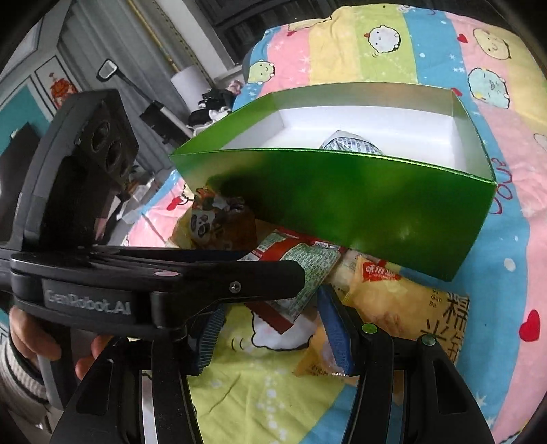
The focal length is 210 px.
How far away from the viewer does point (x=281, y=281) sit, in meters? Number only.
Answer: 0.092
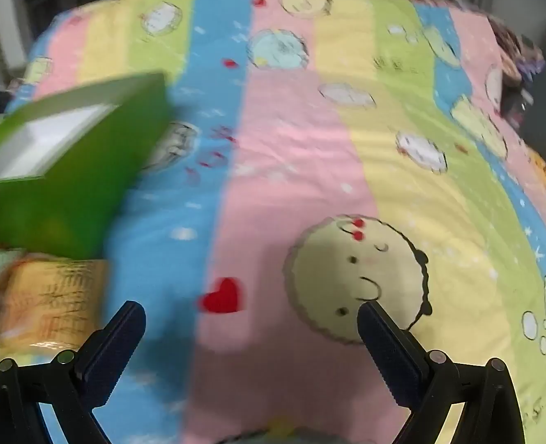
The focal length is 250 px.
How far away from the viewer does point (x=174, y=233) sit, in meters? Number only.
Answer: 0.171
